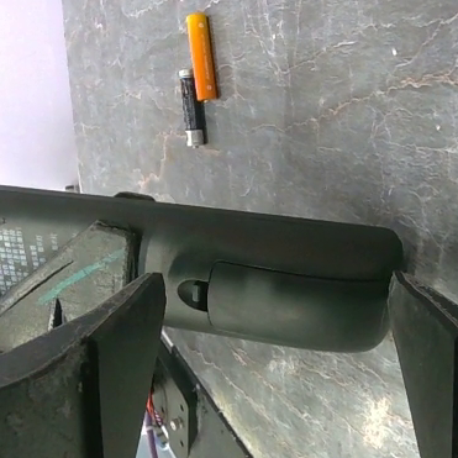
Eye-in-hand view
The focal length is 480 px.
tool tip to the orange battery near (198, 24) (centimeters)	15.6
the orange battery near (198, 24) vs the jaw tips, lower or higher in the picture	higher
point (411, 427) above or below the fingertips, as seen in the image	below
